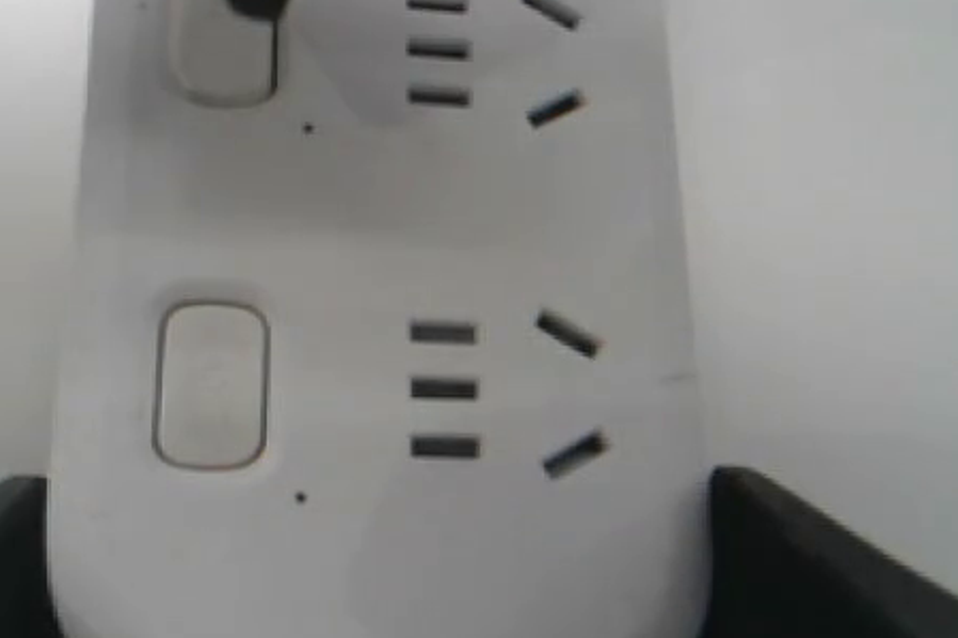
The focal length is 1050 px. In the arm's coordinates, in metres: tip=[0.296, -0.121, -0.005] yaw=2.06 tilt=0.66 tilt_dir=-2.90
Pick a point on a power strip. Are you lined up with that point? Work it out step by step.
Power strip: at (372, 555)
Where the gripper would land if lowered vertically: (381, 593)
Error right in the image: about -0.004 m
Error up in the image: about 0.003 m
Image right, in the arm's axes = (cos(yaw), sin(yaw)) = (cos(2.06), sin(2.06)) = (-0.470, 0.883)
Image up, in the arm's axes = (-sin(yaw), cos(yaw)) = (-0.883, -0.470)
Move = error right * image right + error up * image up = -0.004 * (-0.470, 0.883) + 0.003 * (-0.883, -0.470) = (-0.001, -0.005) m
Target = tip + move = (0.296, -0.121) + (-0.001, -0.005) = (0.295, -0.126) m
Length of the move = sqrt((-0.001)^2 + (-0.005)^2) = 0.005 m
Lined up (within 0.02 m)? 0.005 < 0.02, so yes
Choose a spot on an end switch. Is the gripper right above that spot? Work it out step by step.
End switch: at (212, 385)
Where the gripper would land if lowered vertically: (381, 593)
Error right in the image: about -0.020 m
Error up in the image: about 0.020 m
Image right, in the arm's axes = (cos(yaw), sin(yaw)) = (cos(2.06), sin(2.06)) = (-0.470, 0.883)
Image up, in the arm's axes = (-sin(yaw), cos(yaw)) = (-0.883, -0.470)
Move = error right * image right + error up * image up = -0.020 * (-0.470, 0.883) + 0.020 * (-0.883, -0.470) = (-0.008, -0.027) m
Target = tip + move = (0.296, -0.121) + (-0.008, -0.027) = (0.288, -0.148) m
Length of the move = sqrt((-0.008)^2 + (-0.027)^2) = 0.028 m
Lined up (within 0.02 m)? 0.028 >= 0.02, so no
